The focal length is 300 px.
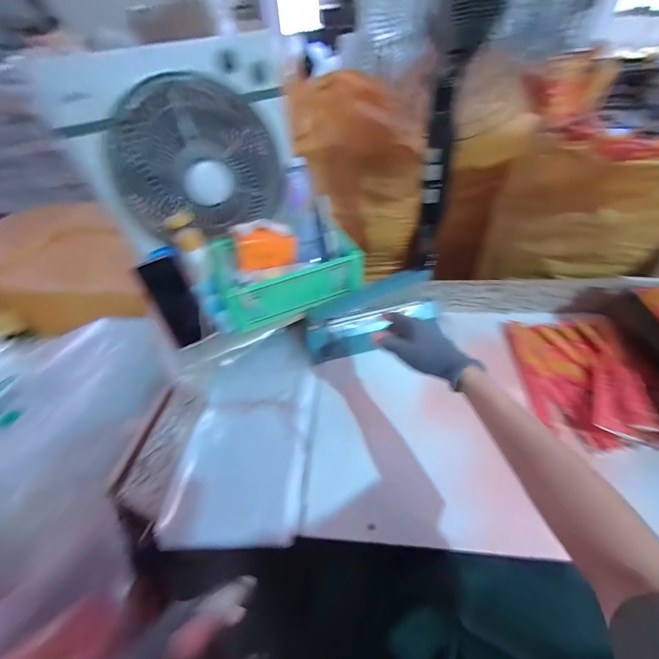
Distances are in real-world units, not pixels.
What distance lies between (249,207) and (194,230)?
0.439 feet

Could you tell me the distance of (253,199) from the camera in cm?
67.1

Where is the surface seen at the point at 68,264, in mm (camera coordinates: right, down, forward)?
(-1281, -319, 1469)

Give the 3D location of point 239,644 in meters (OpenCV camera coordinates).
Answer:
(-0.210, 0.737, 0.701)

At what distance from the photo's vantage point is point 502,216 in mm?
742

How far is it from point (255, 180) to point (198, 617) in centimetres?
68.6

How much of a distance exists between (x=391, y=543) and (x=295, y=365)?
0.347m

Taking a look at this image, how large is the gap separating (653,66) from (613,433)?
2161mm

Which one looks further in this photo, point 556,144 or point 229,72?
point 556,144

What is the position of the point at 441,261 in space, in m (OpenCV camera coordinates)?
(0.387, -0.234, 1.031)

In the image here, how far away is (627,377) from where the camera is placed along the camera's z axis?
0.527m

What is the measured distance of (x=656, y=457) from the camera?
552 millimetres

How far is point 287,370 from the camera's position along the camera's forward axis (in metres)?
0.627

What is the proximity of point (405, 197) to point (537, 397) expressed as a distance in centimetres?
66.9

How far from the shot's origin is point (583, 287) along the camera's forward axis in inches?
26.16

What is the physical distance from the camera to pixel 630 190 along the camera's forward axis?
0.551 meters

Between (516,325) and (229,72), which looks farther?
(516,325)

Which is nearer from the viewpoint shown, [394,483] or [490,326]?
[394,483]

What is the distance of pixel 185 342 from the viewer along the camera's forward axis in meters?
0.569

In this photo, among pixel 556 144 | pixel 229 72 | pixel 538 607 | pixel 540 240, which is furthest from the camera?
pixel 540 240

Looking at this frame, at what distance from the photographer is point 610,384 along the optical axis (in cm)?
53.0

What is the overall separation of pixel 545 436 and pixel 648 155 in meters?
0.580

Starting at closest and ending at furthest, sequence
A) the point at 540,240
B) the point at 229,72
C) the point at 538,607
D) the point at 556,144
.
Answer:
the point at 538,607 < the point at 229,72 < the point at 556,144 < the point at 540,240
